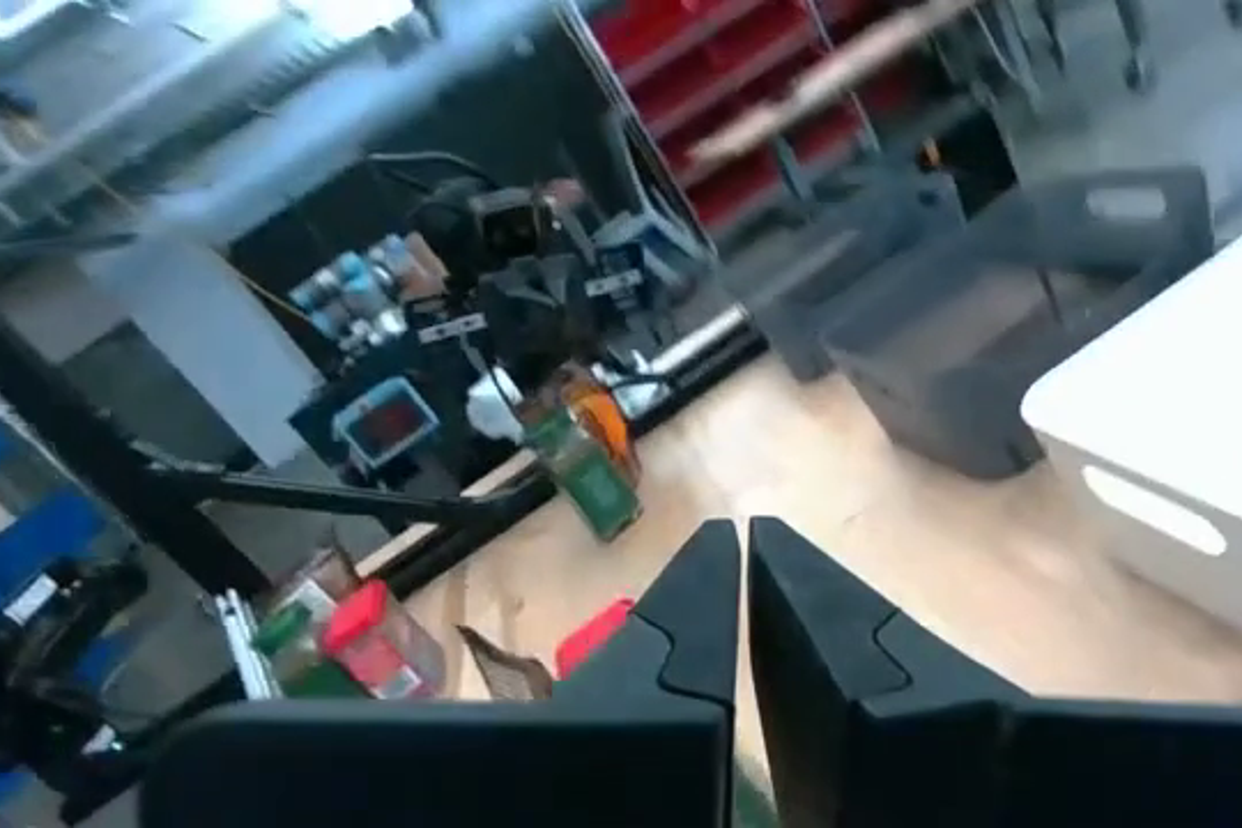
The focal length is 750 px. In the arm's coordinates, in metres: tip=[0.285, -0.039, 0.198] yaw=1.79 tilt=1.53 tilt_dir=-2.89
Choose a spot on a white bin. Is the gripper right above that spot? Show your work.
White bin: at (1210, 422)
Spot straight below the gripper: below the image
Gap right in the image ≈ 0.151 m
Gap up in the image ≈ 0.215 m
Image right, in the arm's axes = (cos(yaw), sin(yaw)) = (cos(1.79), sin(1.79)) = (-0.217, 0.976)
Image up, in the arm's axes = (-sin(yaw), cos(yaw)) = (-0.976, -0.217)
Move = gap right × image right + gap up × image up = 0.151 × (-0.217, 0.976) + 0.215 × (-0.976, -0.217) = (-0.243, 0.101) m
New position = tip + move = (0.285, -0.039) + (-0.243, 0.101) = (0.042, 0.062) m
Distance to move = √((-0.243)² + 0.101²) = 0.263 m
Lined up (within 0.02 m)? 0.263 ≥ 0.02, so no
